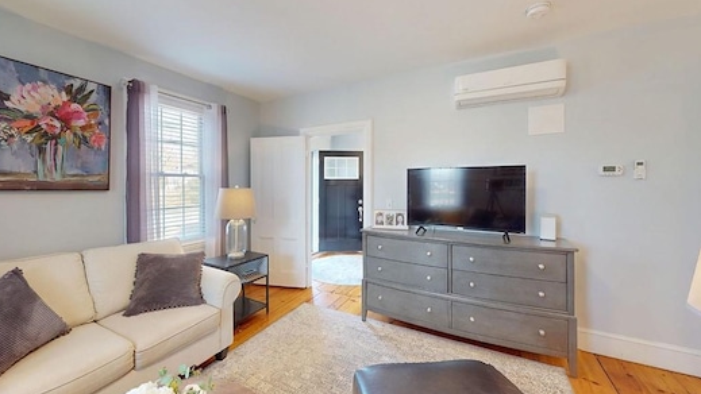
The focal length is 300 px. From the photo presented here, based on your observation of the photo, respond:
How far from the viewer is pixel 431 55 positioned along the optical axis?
9.04 feet

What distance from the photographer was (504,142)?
277 centimetres

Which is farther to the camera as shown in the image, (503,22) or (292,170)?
(292,170)

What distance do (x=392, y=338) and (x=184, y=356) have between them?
5.27 ft

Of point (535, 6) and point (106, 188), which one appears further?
point (106, 188)

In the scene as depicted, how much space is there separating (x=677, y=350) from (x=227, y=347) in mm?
3215

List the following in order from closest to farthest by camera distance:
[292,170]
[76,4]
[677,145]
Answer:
[76,4], [677,145], [292,170]

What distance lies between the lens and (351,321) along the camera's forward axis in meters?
2.93

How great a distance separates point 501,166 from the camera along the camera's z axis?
99.8 inches

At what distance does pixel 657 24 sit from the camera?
7.46ft

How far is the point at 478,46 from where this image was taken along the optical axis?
2.57 m

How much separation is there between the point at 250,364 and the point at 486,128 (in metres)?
2.76

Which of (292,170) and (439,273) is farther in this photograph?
(292,170)

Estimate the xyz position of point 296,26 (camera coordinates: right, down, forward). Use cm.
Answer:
(-40, -125, 214)

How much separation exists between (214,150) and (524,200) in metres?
3.08

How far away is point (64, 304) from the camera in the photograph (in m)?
1.80

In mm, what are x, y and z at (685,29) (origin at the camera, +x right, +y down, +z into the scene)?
(2304, -1171, 2217)

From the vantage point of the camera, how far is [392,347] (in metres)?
2.51

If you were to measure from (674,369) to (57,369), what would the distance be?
3.78m

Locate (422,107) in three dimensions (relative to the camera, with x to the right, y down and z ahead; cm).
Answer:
(71, -92, 310)

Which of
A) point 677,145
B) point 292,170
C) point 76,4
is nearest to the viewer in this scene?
point 76,4

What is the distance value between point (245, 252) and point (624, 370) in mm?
3191

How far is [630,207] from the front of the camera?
241cm
